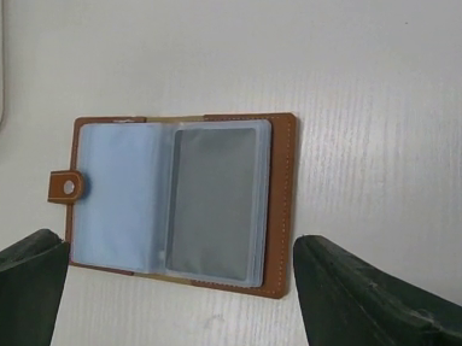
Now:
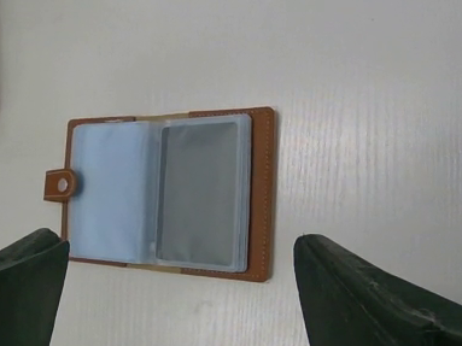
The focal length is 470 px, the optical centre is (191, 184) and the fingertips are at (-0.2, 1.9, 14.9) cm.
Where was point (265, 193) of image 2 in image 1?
[284, 204]
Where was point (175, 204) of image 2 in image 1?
[187, 212]
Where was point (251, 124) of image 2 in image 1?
[271, 131]
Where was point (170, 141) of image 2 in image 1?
[184, 145]
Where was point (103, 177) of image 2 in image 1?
[111, 180]
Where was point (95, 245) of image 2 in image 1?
[101, 251]
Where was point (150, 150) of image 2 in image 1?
[161, 153]
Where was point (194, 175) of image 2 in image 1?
[208, 182]
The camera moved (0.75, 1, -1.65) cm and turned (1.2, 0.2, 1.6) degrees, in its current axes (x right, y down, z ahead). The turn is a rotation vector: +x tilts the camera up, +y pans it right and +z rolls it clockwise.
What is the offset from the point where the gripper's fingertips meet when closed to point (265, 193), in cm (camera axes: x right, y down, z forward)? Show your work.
In image 1: (284, 204)
Lens distortion: small
Corrected for the turn = (284, 204) rotated by (-1.2, -0.2, -1.6) degrees = (283, 211)
Parallax in x = 283 - 265 = 18 px
Pixels from centre = 283 - 191 = 92 px
Depth = (focal length * move right - pixels from centre * move ahead) / parallax = (470 * 0.75 - 92 * (-1.65)) / 18 = (352.5 - (-151.8)) / 18 = 504.3 / 18 = 28.0 cm
Right of the camera = (x - centre x) * depth / focal length = (265 - 191) * 28.0 / 470 = 4.4 cm
Down from the camera = (y - centre y) * depth / focal length = (193 - 184) * 28.0 / 470 = 0.5 cm
Offset = (right, down, depth) - fingertips = (4.4, 0.5, 28.0) - (-0.2, 1.9, 14.9) = (4.6, -1.4, 13.1) cm
Would the fingertips close on that exact spot? no
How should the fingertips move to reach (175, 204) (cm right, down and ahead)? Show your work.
In image 1: (187, 212)
Lens distortion: small
Corrected for the turn = (187, 212) rotated by (-1.2, -0.2, -1.6) degrees = (186, 222)
Parallax in y = 222 - 204 = 18 px
Pixels from centre = 222 - 184 = 38 px
Depth = (focal length * move down - pixels from centre * move ahead) / parallax = (470 * 1 - 38 * (-1.65)) / 18 = (470 - (-62.7)) / 18 = 532.7 / 18 = 29.6 cm
Right of the camera = (x - centre x) * depth / focal length = (175 - 191) * 29.6 / 470 = -1.0 cm
Down from the camera = (y - centre y) * depth / focal length = (204 - 184) * 29.6 / 470 = 1.3 cm
Offset = (right, down, depth) - fingertips = (-1.0, 1.3, 29.6) - (-0.2, 1.9, 14.9) = (-0.8, -0.6, 14.7) cm
Would the fingertips close on that exact spot? no
